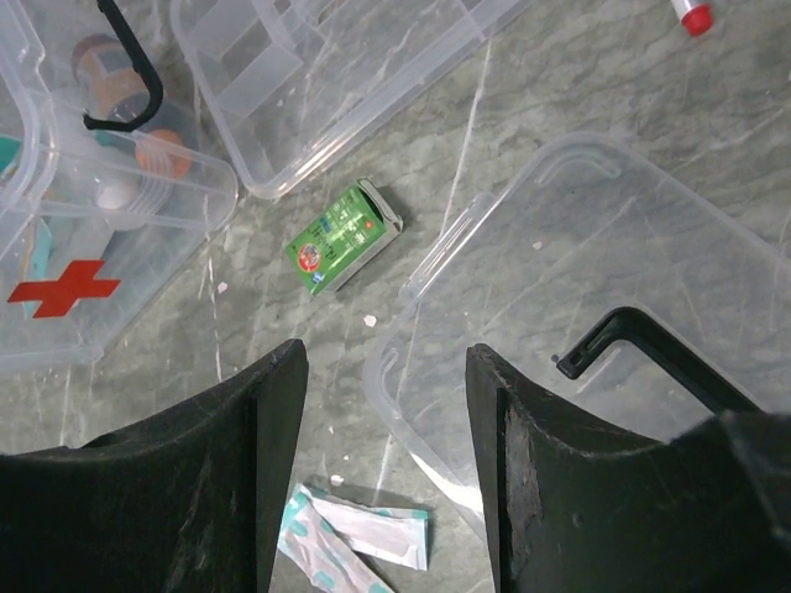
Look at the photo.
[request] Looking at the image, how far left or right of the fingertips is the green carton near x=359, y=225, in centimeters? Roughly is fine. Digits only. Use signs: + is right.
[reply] -2
